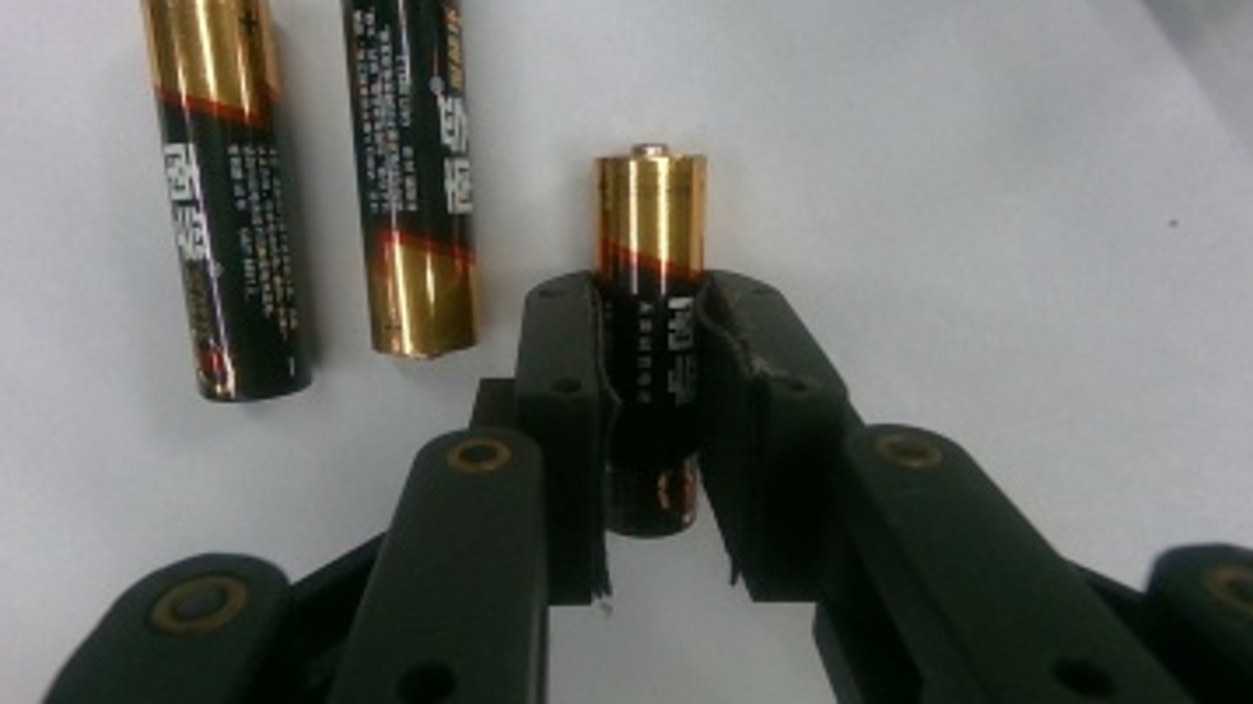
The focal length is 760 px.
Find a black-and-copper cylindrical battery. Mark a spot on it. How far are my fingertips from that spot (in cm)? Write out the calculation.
Where the fingertips would meet: at (650, 397), depth: about 11.2 cm
Black-and-copper cylindrical battery: at (211, 50), depth: about 8.8 cm
Forward = object depth - fingertip depth = 8.8 - 11.2 = -2.4 cm
Right of the fingertips: about -5.3 cm
Down from the fingertips: about -4.2 cm
Straight-line distance = sqrt(forward^2 + right^2 + down^2) = sqrt((-2.4)^2 + (-5.3)^2 + (-4.2)^2) = 7.2 cm
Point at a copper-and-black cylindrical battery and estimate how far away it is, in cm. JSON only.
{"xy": [649, 183], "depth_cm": 8.3}
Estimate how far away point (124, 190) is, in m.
0.103
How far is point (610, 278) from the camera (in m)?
0.088
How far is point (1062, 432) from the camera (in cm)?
11.3
